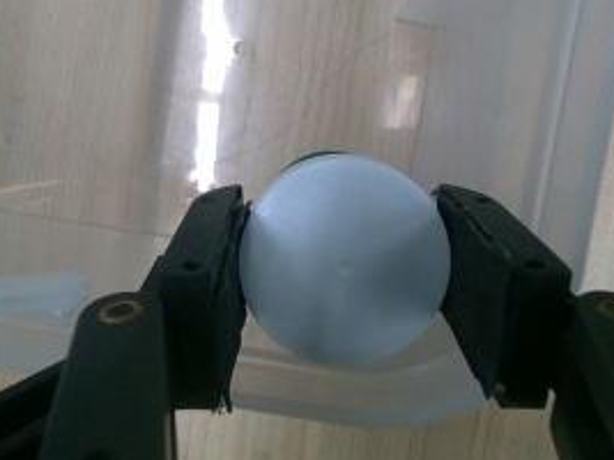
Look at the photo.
the white ball width estimate (m) = 0.038
